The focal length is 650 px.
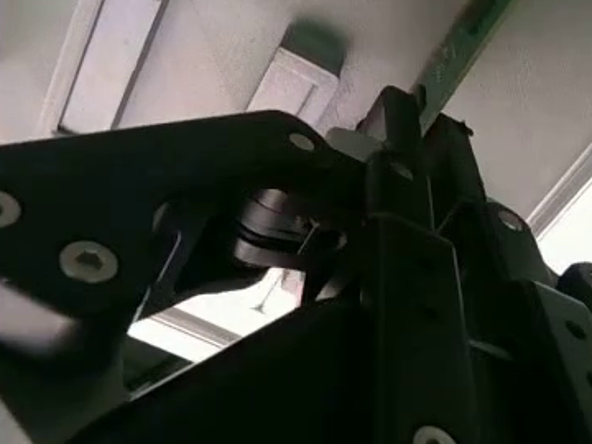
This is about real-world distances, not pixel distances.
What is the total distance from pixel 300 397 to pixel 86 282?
27mm

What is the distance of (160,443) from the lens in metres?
0.065

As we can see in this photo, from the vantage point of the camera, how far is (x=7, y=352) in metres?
0.074

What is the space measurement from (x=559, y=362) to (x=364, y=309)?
27 millimetres

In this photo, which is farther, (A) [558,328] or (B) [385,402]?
(A) [558,328]

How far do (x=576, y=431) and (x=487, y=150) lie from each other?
0.119 metres

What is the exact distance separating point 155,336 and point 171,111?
0.325 feet

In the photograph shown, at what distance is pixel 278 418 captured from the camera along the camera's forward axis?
7.2 cm

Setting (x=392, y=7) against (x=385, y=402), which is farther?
(x=392, y=7)

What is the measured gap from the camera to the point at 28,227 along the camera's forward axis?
7.7 centimetres

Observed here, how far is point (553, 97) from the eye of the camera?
0.170 m

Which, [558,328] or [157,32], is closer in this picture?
[558,328]

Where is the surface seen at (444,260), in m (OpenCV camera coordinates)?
(0.023, 0.006, 0.098)

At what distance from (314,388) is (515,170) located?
5.08 inches

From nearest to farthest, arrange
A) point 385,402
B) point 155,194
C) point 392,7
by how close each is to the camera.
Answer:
point 385,402 → point 155,194 → point 392,7

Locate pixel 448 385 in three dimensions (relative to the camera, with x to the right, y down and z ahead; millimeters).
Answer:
(18, 19, 75)

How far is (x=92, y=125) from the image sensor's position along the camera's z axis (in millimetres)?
184

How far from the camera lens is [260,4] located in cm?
16.5

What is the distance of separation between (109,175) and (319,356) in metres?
0.037

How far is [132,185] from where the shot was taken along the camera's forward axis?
0.090 meters

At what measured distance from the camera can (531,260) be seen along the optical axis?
4.57 inches

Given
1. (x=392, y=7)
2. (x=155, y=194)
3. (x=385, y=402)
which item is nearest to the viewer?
(x=385, y=402)

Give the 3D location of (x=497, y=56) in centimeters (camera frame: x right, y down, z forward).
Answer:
(5.3, -4.4, 16.5)
